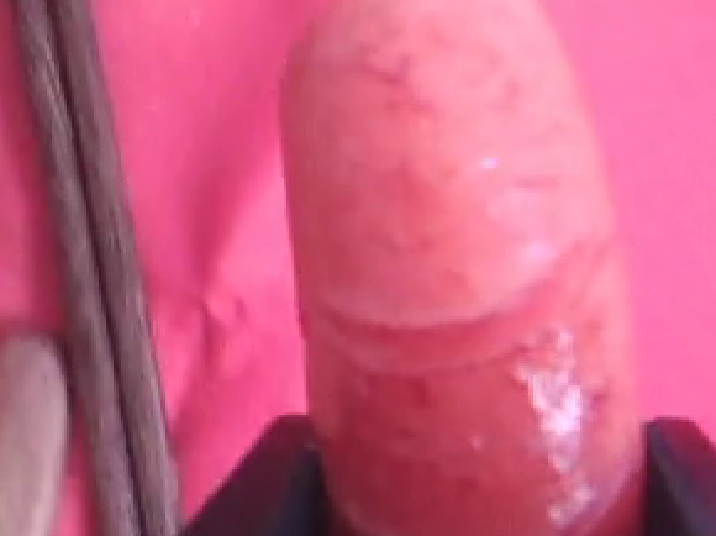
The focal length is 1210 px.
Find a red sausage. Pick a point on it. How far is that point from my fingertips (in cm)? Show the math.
Where the fingertips would meet: pixel (491, 510), depth ≈ 12.0 cm
Red sausage: pixel (450, 211), depth ≈ 8.9 cm
Ahead = object depth - fingertip depth = 8.9 - 12.0 = -3.1 cm
Right of the fingertips ≈ -0.3 cm
Down from the fingertips ≈ -3.1 cm
Distance = √(ahead² + right² + down²) = √((-3.1)² + (-0.3)² + (-3.1)²) = 4.4 cm
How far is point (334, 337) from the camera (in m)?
0.093
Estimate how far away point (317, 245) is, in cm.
9.3
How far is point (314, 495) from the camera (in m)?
0.099
